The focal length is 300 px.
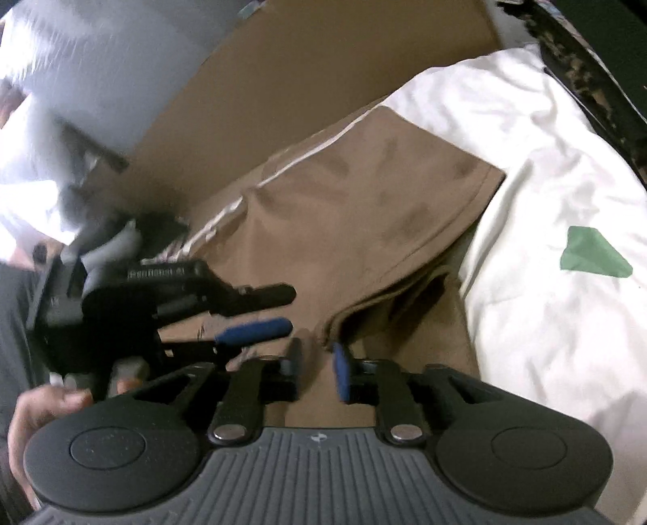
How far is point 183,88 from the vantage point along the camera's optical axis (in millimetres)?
405

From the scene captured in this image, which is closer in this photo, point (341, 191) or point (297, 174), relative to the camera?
point (341, 191)

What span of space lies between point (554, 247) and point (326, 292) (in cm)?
18.4

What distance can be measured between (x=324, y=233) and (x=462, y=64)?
0.813 feet

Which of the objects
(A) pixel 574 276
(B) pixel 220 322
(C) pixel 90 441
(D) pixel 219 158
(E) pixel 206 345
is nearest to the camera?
(C) pixel 90 441

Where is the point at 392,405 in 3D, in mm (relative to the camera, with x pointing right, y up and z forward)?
(17, -32, 66)

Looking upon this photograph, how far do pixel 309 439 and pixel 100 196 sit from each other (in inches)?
34.85

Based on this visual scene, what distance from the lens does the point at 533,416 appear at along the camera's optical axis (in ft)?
0.172

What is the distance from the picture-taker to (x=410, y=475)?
1.72 inches

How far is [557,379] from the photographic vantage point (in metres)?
0.124

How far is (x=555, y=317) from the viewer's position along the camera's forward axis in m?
0.138

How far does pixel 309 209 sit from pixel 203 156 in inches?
14.43

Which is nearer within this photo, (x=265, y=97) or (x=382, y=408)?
(x=382, y=408)

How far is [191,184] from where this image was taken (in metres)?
0.641

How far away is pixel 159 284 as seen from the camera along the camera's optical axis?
147 millimetres

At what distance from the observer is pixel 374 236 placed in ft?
0.808

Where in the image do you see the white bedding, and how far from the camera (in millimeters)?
(546,181), 164 millimeters

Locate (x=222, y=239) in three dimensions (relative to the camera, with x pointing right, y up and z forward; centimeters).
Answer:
(-14.8, 5.2, 42.9)
